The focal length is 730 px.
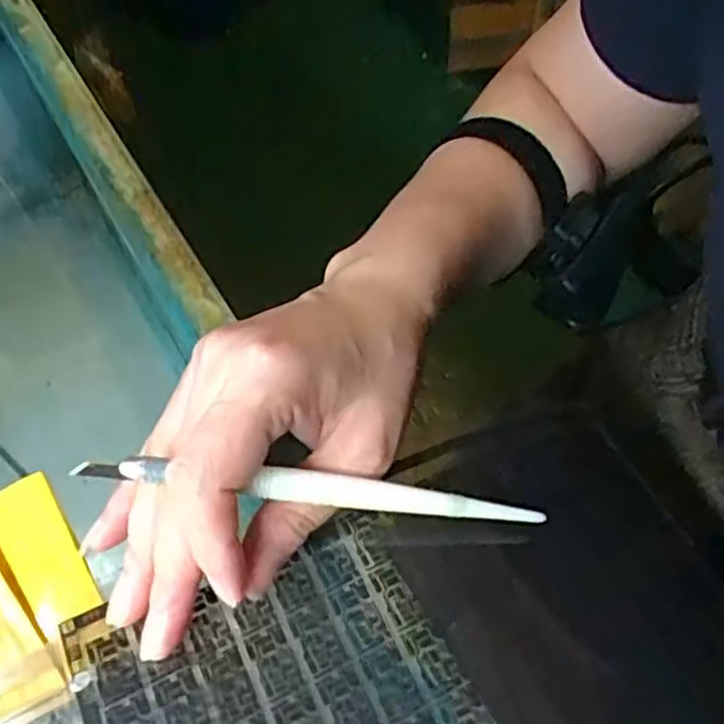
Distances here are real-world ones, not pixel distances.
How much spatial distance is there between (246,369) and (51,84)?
26.4cm

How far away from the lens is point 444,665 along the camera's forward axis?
8.89 inches

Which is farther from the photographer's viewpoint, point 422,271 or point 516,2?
point 516,2

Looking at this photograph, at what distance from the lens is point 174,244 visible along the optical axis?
326 millimetres

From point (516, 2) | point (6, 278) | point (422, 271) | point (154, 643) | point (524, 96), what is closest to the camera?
point (154, 643)

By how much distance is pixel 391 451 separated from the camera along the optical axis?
0.803 ft

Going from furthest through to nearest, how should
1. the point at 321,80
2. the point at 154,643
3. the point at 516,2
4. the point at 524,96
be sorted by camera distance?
the point at 321,80 > the point at 516,2 > the point at 524,96 > the point at 154,643

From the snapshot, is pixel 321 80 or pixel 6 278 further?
pixel 321 80

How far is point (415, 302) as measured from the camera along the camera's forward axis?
270 mm

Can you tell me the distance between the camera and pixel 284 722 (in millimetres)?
219

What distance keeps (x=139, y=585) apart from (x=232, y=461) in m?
0.059

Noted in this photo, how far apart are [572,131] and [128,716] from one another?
31.1cm

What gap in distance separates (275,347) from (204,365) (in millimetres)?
28

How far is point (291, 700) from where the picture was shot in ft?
0.730

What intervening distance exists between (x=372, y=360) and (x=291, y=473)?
0.151 feet

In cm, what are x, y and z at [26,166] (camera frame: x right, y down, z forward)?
(-25.9, -15.0, 56.3)

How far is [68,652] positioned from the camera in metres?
0.230

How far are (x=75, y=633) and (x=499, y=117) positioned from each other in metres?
0.291

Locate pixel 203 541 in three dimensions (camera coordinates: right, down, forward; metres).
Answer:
(-0.046, 0.052, 0.210)

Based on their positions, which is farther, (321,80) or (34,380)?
(321,80)

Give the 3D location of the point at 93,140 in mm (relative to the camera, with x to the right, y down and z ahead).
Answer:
(-134, -110, 365)

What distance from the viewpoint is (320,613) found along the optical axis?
9.30 inches

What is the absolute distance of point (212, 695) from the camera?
0.223 meters
